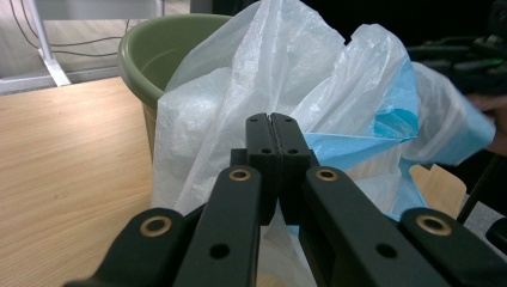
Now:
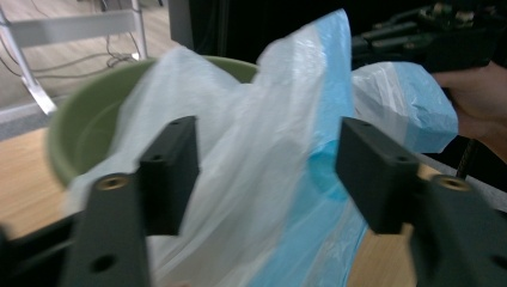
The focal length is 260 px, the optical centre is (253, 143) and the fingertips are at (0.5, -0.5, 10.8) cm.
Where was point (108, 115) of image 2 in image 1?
[157, 59]
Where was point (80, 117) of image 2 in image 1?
[141, 55]
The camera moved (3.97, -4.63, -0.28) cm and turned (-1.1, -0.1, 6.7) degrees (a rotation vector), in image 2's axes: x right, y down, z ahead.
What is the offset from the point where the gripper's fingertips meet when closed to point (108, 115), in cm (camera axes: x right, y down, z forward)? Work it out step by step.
Same point in image 1: (157, 59)
Lens distortion: small
Without the rotation = (157, 59) rotated by (1.1, 0.1, -6.7) degrees = (147, 65)
Parallax in y = 65 − 115 = -50 px
Pixels from centre = 65 − 143 = -78 px
Depth = (focal length × move down − pixels from centre × move ahead) / parallax = (260 × (-4.63) − (-78) × (-0.28)) / (-50) = (-1203.8 − 21.84) / (-50) = -1225.64 / (-50) = 24.5 cm
Right of the camera = (x − centre x) × depth / focal length = (108 − 253) × 24.5 / 260 = -13.7 cm
Down from the camera = (y − centre y) × depth / focal length = (115 − 143) × 24.5 / 260 = -2.6 cm
From the fingertips = (right, down, depth) − fingertips = (-13.7, -2.6, 24.5) − (0.5, -0.5, 10.8) = (-14.2, -2.1, 13.7) cm
Is that point where the fingertips would close? no
